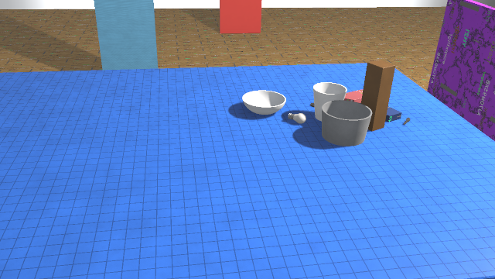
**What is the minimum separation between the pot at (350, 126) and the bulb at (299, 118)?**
0.048 m

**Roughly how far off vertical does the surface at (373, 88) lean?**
0 degrees

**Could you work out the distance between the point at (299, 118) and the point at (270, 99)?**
0.131 m

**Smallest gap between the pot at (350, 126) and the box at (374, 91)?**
0.020 m

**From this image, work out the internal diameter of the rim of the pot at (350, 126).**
0.102 m

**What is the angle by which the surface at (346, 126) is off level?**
84 degrees

